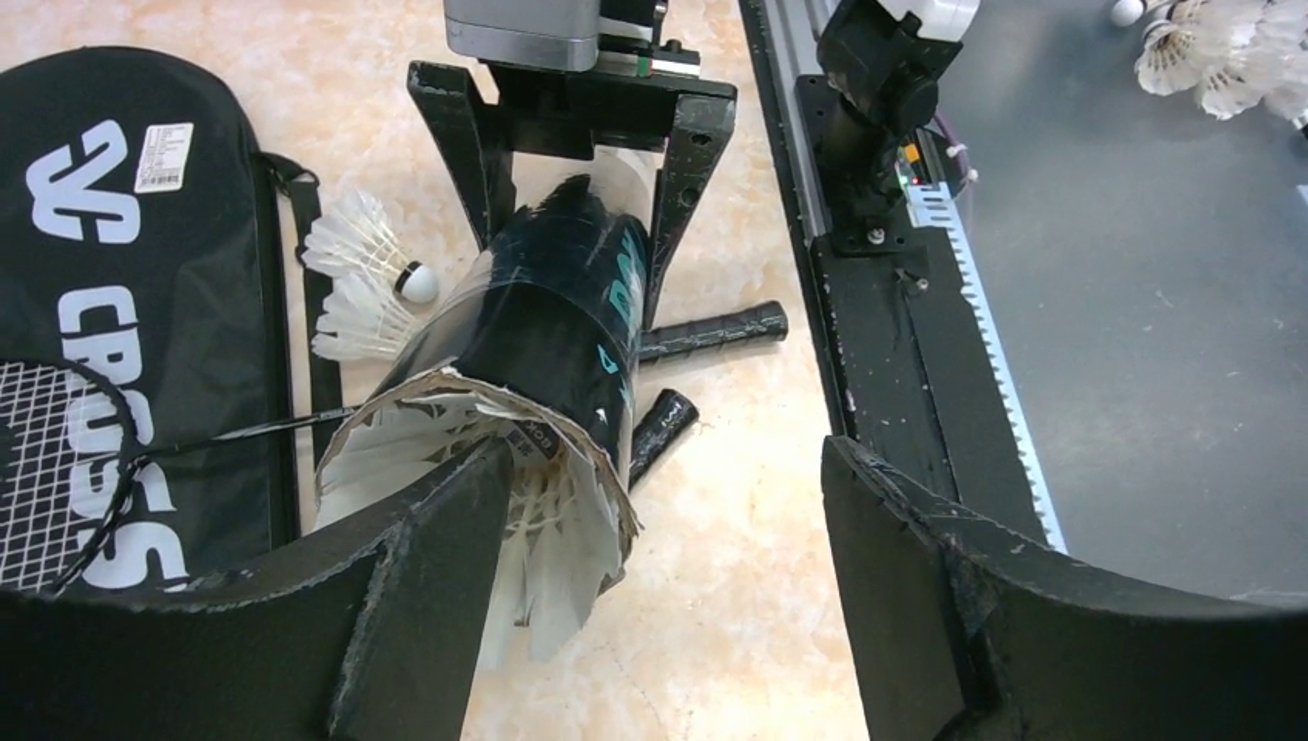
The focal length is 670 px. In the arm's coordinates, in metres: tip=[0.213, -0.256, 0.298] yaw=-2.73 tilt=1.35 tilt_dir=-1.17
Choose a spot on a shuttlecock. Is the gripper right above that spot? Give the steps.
Shuttlecock: pixel (352, 246)
Spot straight below the gripper: (648, 621)
Error right in the picture ≈ -0.205 m
Error up in the picture ≈ 0.231 m
Picture right, in the arm's axes = (cos(yaw), sin(yaw)) = (cos(-2.73), sin(-2.73)) = (-0.916, -0.400)
Picture up, in the arm's axes = (-sin(yaw), cos(yaw)) = (0.400, -0.916)
Move = error right × picture right + error up × picture up = -0.205 × (-0.916, -0.400) + 0.231 × (0.400, -0.916) = (0.280, -0.130) m
Target = tip + move = (0.213, -0.256) + (0.280, -0.130) = (0.493, -0.386) m
Distance to move = √(0.280² + (-0.130)²) = 0.309 m
Lined up (within 0.02 m)? 0.309 ≥ 0.02, so no
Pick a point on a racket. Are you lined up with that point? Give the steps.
Racket: pixel (74, 456)
Spot straight below the gripper: (648, 621)
Error right in the picture ≈ -0.345 m
Error up in the picture ≈ 0.085 m
Picture right, in the arm's axes = (cos(yaw), sin(yaw)) = (cos(-2.73), sin(-2.73)) = (-0.916, -0.400)
Picture up, in the arm's axes = (-sin(yaw), cos(yaw)) = (0.400, -0.916)
Move = error right × picture right + error up × picture up = -0.345 × (-0.916, -0.400) + 0.085 × (0.400, -0.916) = (0.350, 0.060) m
Target = tip + move = (0.213, -0.256) + (0.350, 0.060) = (0.563, -0.196) m
Distance to move = √(0.350² + 0.060²) = 0.355 m
Lined up (within 0.02 m)? 0.355 ≥ 0.02, so no
